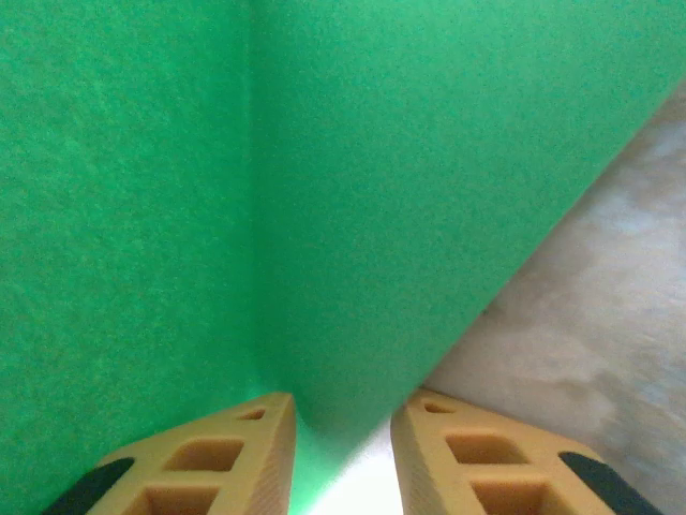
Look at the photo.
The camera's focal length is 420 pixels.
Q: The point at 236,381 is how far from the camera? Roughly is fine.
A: approximately 10 centimeters
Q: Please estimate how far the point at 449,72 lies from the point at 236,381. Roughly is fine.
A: approximately 8 centimeters
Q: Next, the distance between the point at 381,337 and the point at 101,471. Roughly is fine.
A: approximately 5 centimeters
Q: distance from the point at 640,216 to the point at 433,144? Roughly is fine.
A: approximately 3 centimeters
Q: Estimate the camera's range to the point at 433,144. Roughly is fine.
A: approximately 7 centimeters
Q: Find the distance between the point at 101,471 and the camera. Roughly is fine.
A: approximately 6 centimeters
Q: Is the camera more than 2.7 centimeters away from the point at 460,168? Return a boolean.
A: true
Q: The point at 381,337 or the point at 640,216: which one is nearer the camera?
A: the point at 640,216
